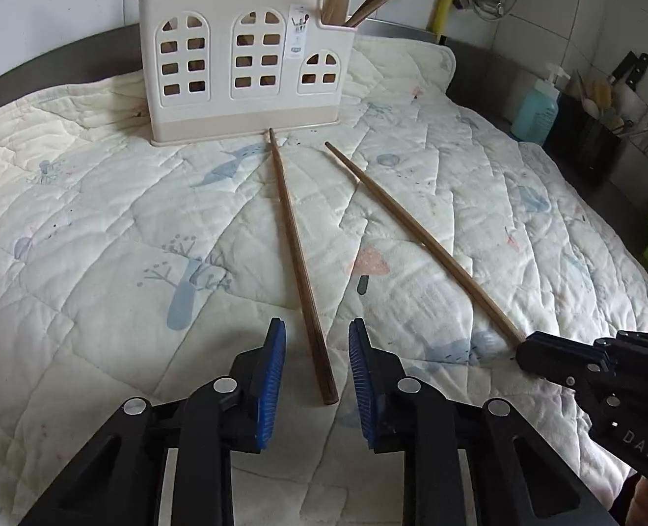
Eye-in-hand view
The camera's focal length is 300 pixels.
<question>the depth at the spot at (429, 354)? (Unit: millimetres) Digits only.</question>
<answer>138</answer>
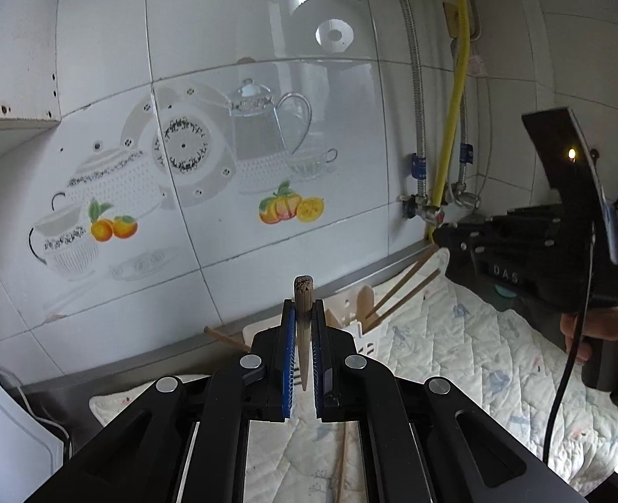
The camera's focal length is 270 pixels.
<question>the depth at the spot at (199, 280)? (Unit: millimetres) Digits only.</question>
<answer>359</answer>
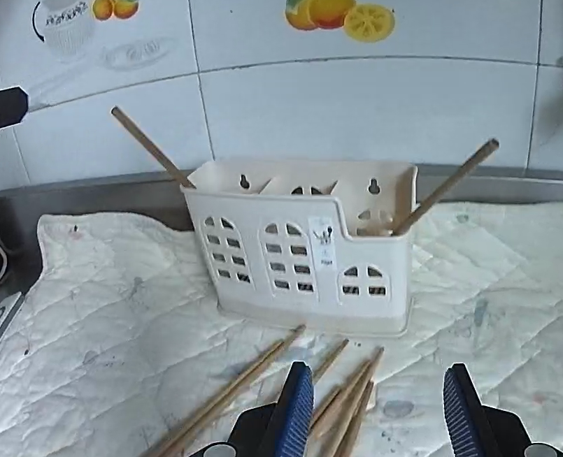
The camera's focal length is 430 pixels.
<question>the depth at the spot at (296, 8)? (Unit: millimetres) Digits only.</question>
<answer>363</answer>
